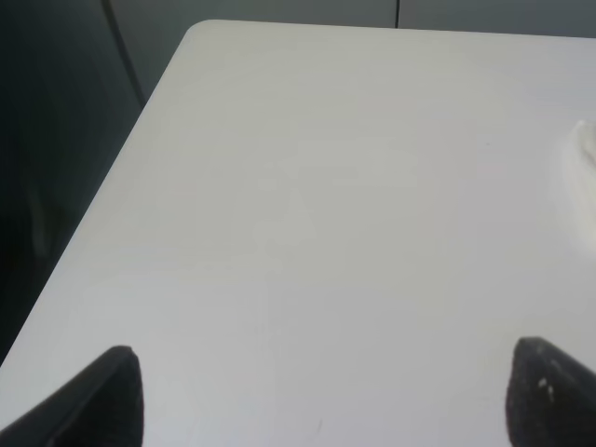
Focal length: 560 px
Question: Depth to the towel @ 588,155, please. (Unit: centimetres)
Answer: approx. 48.0 centimetres

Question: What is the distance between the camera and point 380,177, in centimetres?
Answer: approx. 47.0 centimetres

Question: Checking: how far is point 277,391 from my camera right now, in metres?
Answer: approx. 0.342 metres

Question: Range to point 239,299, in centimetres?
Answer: approx. 38.8 centimetres

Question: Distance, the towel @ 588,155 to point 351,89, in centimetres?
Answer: approx. 21.6 centimetres

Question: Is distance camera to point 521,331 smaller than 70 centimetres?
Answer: yes

